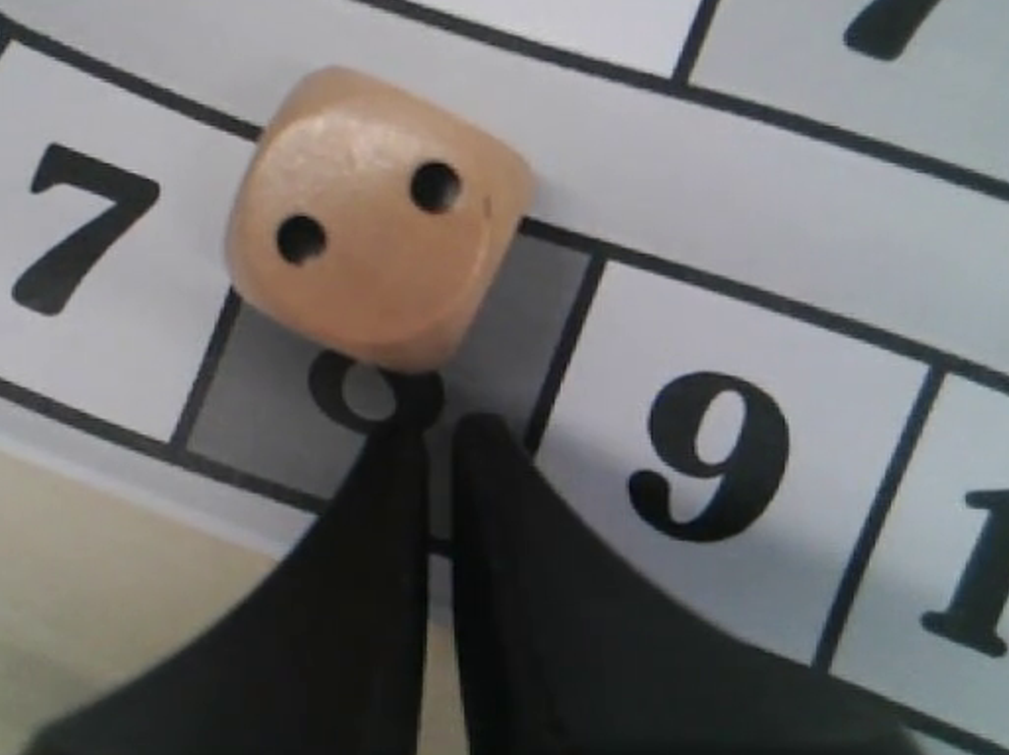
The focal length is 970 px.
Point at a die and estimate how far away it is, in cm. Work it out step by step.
Pixel: (376, 211)
Opposite edges: (252, 161), (493, 282)
Apparent size = √((493 − 252)² + (282 − 161)²) = 270 px
Physical size ≈ 3.0 cm
Distance = focal length × physical size / apparent size = 970 × 3.0 / 270 = 10.8 cm
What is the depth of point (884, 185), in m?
0.128
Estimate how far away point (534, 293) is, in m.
0.132
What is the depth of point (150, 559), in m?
0.139
